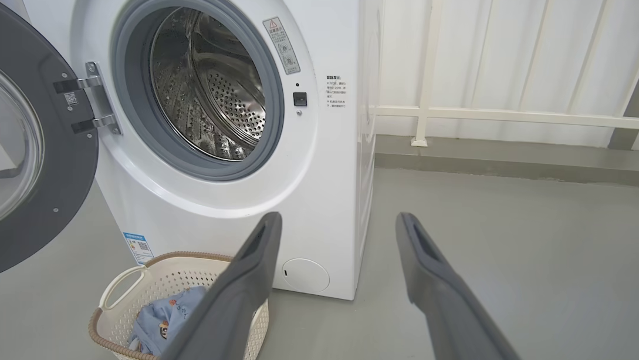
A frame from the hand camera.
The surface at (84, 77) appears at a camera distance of 51.8 centimetres.
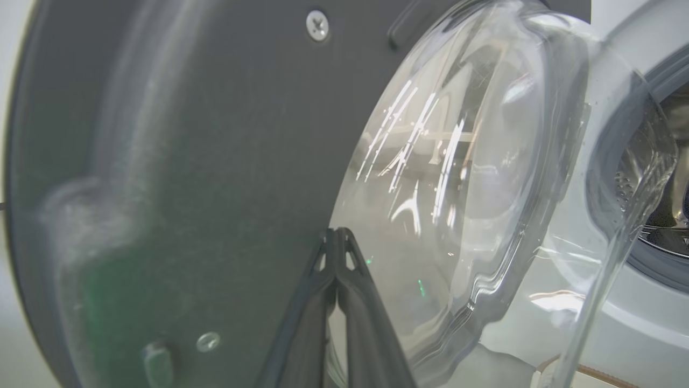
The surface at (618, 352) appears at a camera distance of 36.9 centimetres.
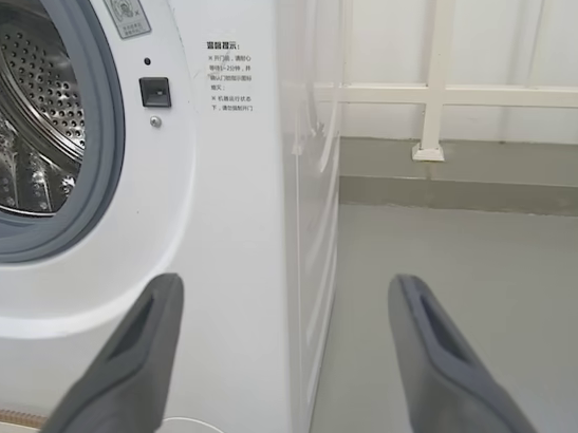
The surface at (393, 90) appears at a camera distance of 115.3 centimetres.
